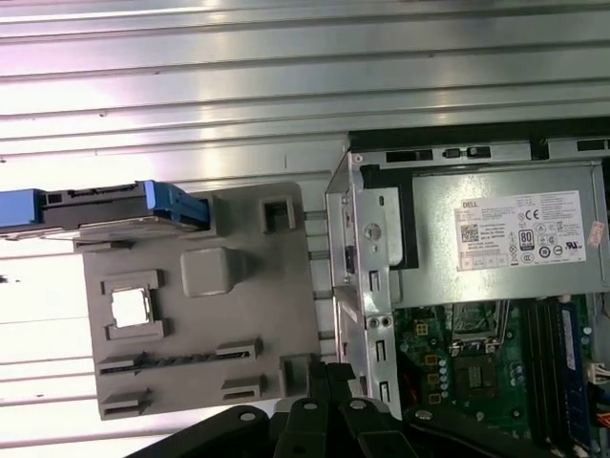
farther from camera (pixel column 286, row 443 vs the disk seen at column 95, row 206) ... The disk seen at column 95, row 206
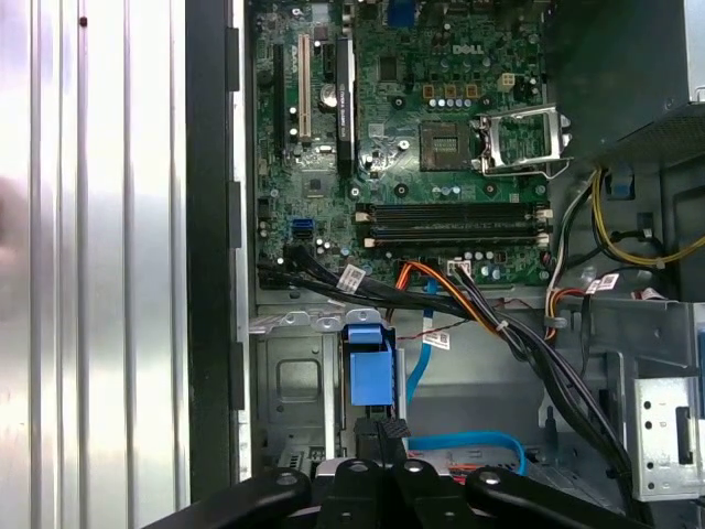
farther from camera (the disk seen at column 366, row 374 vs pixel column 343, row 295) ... Pixel column 343, row 295
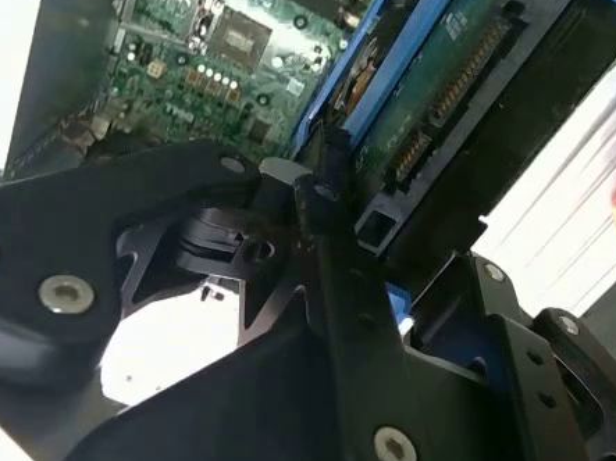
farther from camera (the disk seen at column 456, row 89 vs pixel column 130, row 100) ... Pixel column 130, row 100
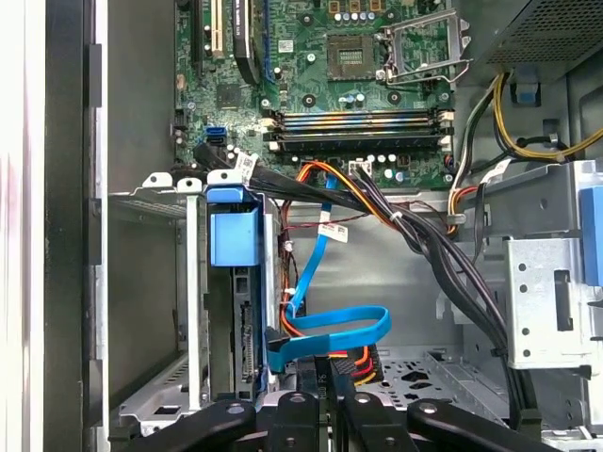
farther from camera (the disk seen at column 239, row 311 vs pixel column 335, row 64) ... Pixel column 335, row 64
